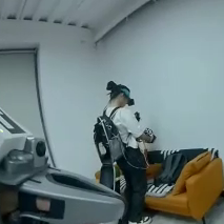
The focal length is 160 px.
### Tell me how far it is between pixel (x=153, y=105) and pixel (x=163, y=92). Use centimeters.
Around 24.1 cm.

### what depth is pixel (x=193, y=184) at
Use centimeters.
About 104.1 cm from the camera.

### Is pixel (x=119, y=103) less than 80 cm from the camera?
no

